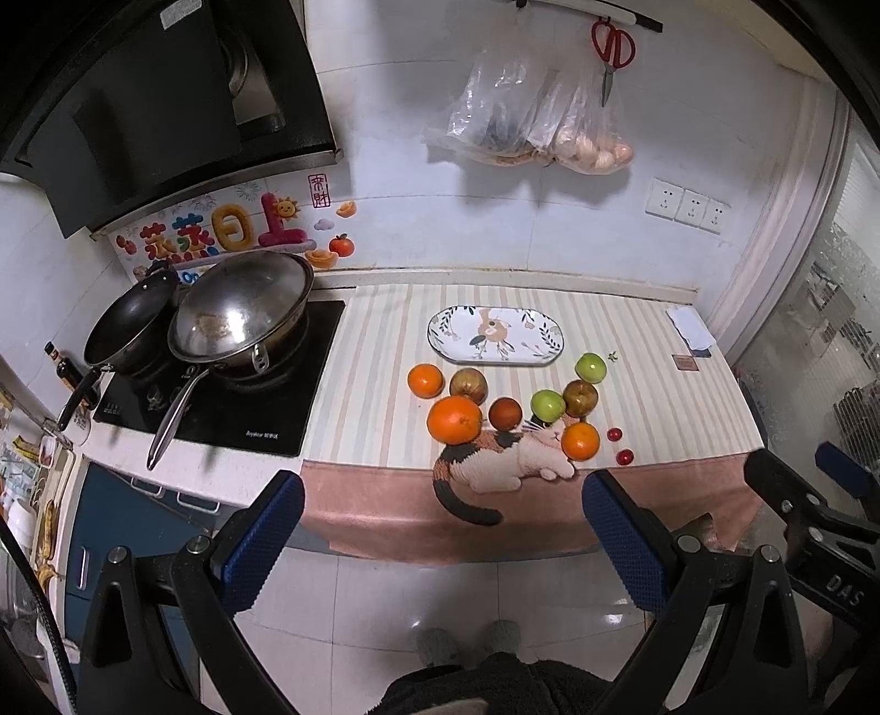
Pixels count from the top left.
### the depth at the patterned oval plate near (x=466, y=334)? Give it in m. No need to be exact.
0.70m

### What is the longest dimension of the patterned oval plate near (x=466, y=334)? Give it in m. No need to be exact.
0.28m

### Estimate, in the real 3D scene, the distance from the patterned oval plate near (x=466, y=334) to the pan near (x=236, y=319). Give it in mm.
447mm

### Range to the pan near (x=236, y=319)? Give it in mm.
488mm

